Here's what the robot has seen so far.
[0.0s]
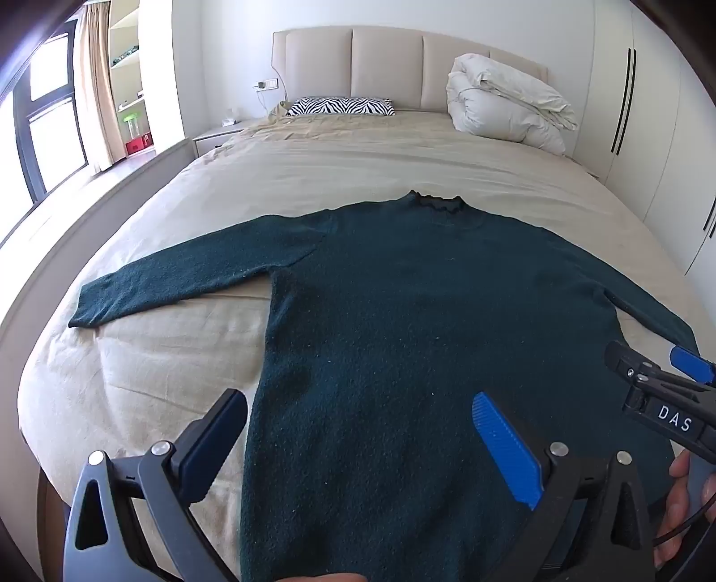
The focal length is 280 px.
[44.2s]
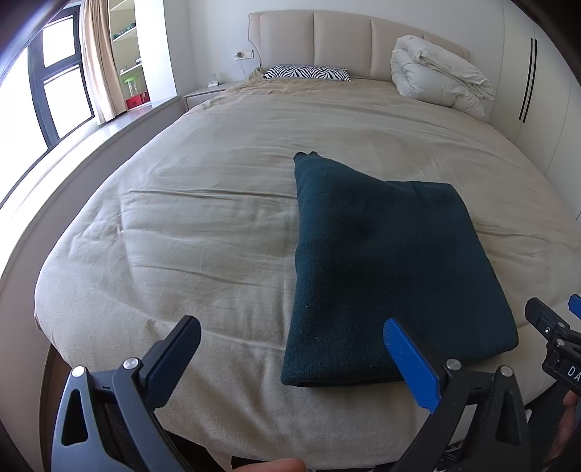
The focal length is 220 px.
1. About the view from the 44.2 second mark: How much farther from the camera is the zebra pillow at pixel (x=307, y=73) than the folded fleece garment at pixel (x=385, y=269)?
Roughly 38.1 inches farther from the camera.
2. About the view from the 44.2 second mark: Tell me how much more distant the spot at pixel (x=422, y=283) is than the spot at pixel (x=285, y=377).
by 1.7 inches
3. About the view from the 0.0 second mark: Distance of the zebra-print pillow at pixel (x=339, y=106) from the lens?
I'd estimate 48.1 inches.
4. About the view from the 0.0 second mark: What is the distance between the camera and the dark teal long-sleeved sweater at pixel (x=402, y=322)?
10.4 inches, roughly.
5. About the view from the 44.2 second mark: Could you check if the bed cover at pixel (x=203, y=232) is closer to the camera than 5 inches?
No.
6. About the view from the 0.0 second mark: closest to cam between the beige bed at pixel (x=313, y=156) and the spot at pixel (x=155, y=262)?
The spot at pixel (x=155, y=262) is closer to the camera.
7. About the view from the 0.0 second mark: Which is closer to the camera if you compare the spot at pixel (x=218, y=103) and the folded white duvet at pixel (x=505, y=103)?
That's the folded white duvet at pixel (x=505, y=103).
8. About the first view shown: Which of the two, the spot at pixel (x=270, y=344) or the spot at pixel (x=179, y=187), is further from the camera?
That's the spot at pixel (x=179, y=187).
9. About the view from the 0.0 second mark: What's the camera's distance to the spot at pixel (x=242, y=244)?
14.3 inches.
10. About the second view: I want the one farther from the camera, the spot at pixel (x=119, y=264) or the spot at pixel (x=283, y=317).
The spot at pixel (x=119, y=264), I'd say.
